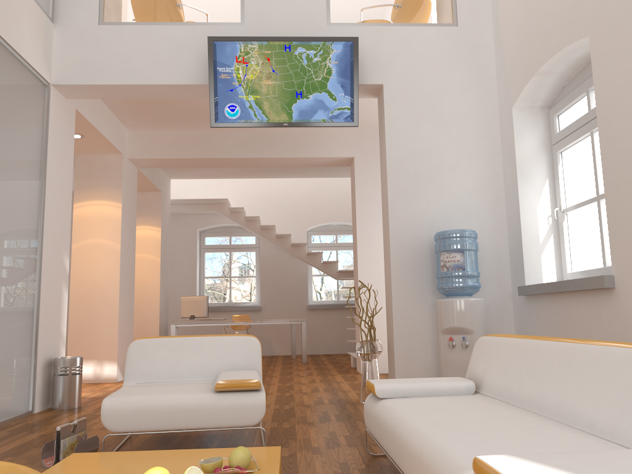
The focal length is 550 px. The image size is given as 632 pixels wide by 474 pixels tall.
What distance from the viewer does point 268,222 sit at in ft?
37.8

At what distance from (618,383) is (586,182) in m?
3.59

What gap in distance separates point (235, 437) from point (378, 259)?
14.1 ft

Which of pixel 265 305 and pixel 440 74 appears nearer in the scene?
pixel 440 74

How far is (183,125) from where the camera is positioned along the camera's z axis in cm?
747

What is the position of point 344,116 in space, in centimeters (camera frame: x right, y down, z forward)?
(26, -113, 515)

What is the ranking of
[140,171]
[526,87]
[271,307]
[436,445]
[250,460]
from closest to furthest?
[436,445]
[250,460]
[526,87]
[140,171]
[271,307]

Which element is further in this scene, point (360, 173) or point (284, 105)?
point (360, 173)

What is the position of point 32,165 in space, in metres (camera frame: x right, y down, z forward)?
(-2.48, -0.62, 4.79)

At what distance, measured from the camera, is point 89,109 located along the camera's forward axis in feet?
20.2

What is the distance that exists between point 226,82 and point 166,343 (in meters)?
2.53

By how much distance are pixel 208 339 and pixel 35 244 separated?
211 cm

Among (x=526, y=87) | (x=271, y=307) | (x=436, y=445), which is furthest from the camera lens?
(x=271, y=307)

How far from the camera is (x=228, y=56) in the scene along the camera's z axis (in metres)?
5.04

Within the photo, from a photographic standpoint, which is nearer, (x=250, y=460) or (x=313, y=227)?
(x=250, y=460)

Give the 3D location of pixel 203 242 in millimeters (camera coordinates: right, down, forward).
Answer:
(-2416, 113, 11738)

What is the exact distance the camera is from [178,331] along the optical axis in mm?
11125

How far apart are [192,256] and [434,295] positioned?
731 centimetres

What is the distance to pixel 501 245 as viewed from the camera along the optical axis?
5.13 metres

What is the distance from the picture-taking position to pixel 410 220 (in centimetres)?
512

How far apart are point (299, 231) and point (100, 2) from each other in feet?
22.4

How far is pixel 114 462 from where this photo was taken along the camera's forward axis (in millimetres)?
2445

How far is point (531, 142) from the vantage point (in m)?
4.97
